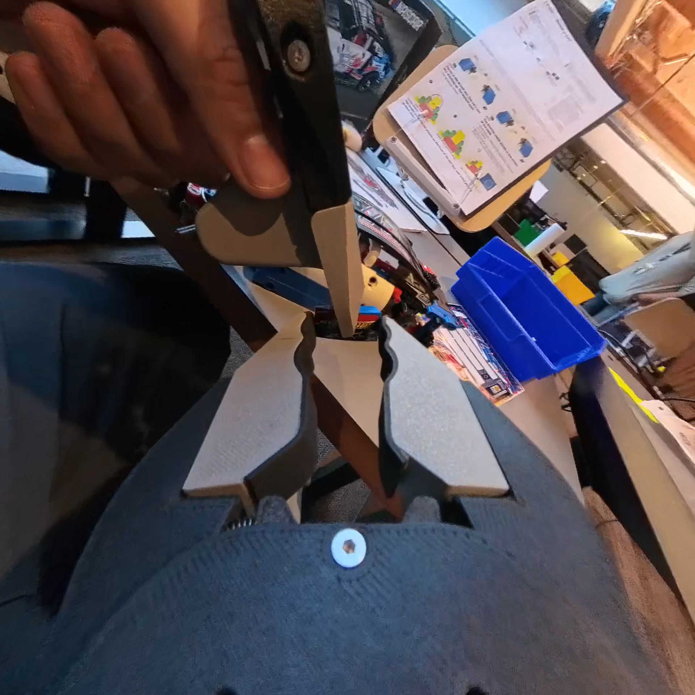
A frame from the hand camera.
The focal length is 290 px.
Operator: Distance of the surface at 535,217 from the lens in mm? Tell me briefly.
Robot: 3198 mm.
Operator: Distance of the surface at 300,451 from the lens in mm? Tell me briefly.
Robot: 72 mm.
Operator: Distance of the surface at 52,73 from the lens in mm? Tell me briefly.
Robot: 83 mm.
Operator: Distance of the surface at 401,340 from the lens in mm? Tell me briefly.
Robot: 114 mm.
Operator: Distance of the surface at 37,364 from the lens in mm? Tell me briefly.
Robot: 190 mm.
Operator: Distance of the surface at 629,185 from the lens in mm? Tell me briefly.
Robot: 4923 mm.
